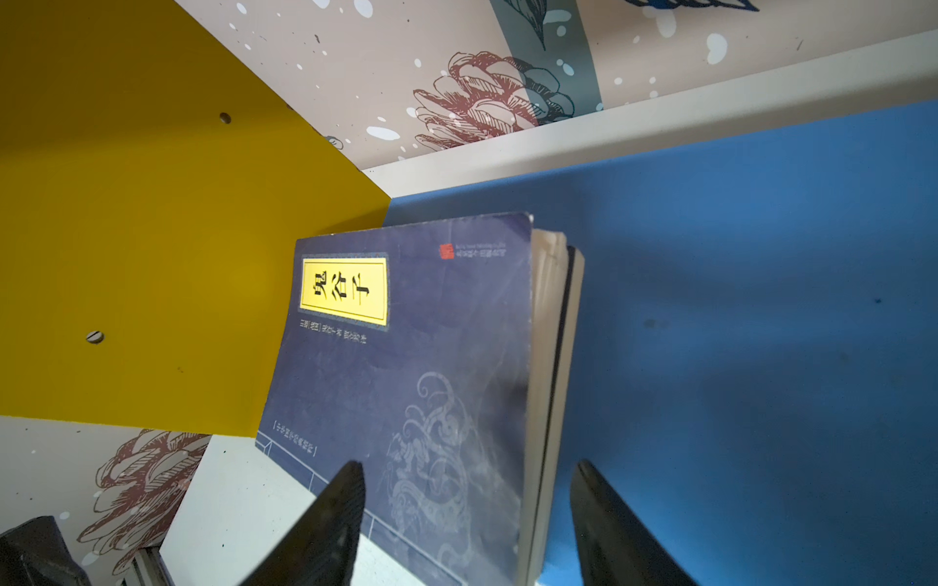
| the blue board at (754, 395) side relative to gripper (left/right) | right |
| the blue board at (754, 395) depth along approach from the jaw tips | 0.029 m |
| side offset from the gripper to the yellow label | left: 0.067 m |
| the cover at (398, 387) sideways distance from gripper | left: 0.029 m |
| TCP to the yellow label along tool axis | 0.104 m |
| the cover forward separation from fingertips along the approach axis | 0.051 m |
